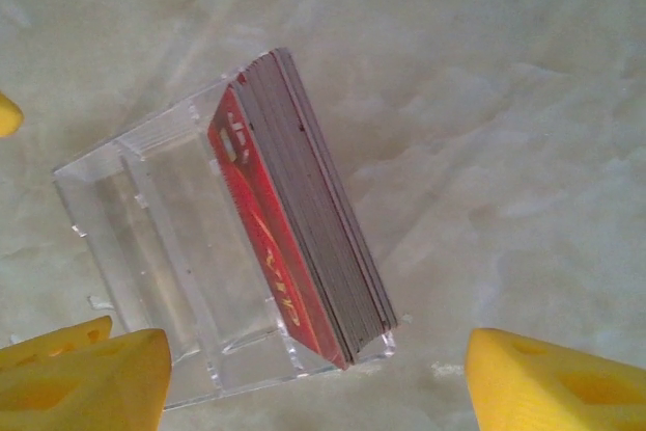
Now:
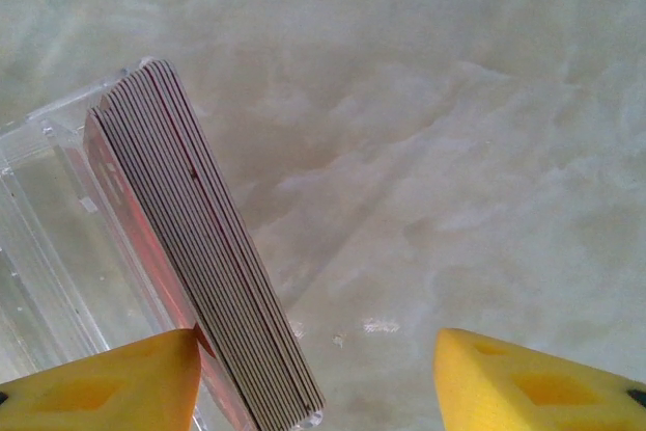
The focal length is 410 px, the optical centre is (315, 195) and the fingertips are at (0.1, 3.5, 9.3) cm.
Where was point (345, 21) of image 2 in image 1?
[414, 33]
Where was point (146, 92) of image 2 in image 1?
[270, 68]
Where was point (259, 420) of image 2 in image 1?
[345, 333]
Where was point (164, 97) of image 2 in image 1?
[283, 71]
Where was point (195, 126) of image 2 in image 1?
[304, 92]
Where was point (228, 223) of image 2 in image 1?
[326, 167]
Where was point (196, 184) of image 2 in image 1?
[303, 134]
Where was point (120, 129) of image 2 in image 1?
[250, 94]
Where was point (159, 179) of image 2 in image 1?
[276, 129]
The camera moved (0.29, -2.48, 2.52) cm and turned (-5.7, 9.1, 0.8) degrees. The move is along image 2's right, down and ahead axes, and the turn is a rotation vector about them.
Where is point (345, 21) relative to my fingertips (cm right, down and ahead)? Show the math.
Match in image 1: (414, 33)
Lens distortion: small
Without the rotation = (414, 33) rotated by (5.7, -9.1, -0.8) degrees = (347, -12)
Disparity in y = -12 - 21 = -33 px
Pixels from centre = -12 - 195 = -207 px
Depth = (focal length * move down - pixels from centre * move ahead) / disparity = (410 * (-2.48) - (-207) * 2.52) / (-33) = (-1016.8 - (-521.64)) / (-33) = -495.16 / (-33) = 15.0 cm
Right of the camera = (x - centre x) * depth / focal length = (345 - 315) * 15.0 / 410 = 1.1 cm
Down from the camera = (y - centre y) * depth / focal length = (21 - 195) * 15.0 / 410 = -6.4 cm
From the fingertips = (right, down, depth) - fingertips = (1.1, -6.4, 15.0) - (0.1, 3.5, 9.3) = (1.0, -9.9, 5.7) cm
Between the fingers? no
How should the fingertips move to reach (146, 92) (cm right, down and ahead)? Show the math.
Match in image 1: (270, 68)
Lens distortion: small
Without the rotation = (270, 68) rotated by (5.7, -9.1, -0.8) degrees = (197, 18)
Disparity in y = 18 - 92 = -74 px
Pixels from centre = 18 - 195 = -177 px
Depth = (focal length * move down - pixels from centre * move ahead) / disparity = (410 * (-2.48) - (-177) * 2.52) / (-74) = (-1016.8 - (-446.04)) / (-74) = -570.76 / (-74) = 7.7 cm
Right of the camera = (x - centre x) * depth / focal length = (146 - 315) * 7.7 / 410 = -3.2 cm
Down from the camera = (y - centre y) * depth / focal length = (92 - 195) * 7.7 / 410 = -1.9 cm
From the fingertips = (right, down, depth) - fingertips = (-3.2, -1.9, 7.7) - (0.1, 3.5, 9.3) = (-3.3, -5.4, -1.6) cm
Between the fingers? no
